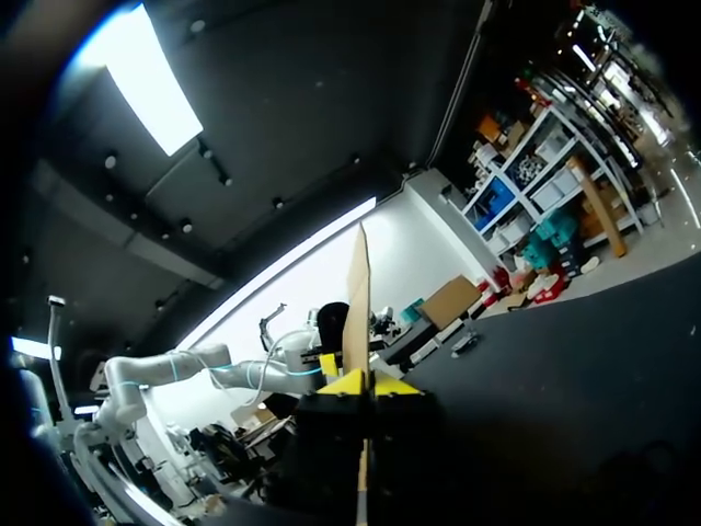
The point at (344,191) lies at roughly 362.1 cm from the camera.
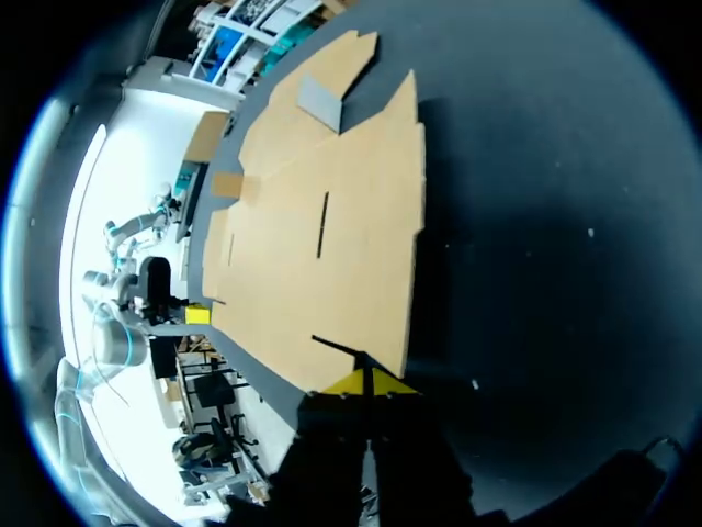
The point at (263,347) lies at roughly 17.7 cm from the camera.
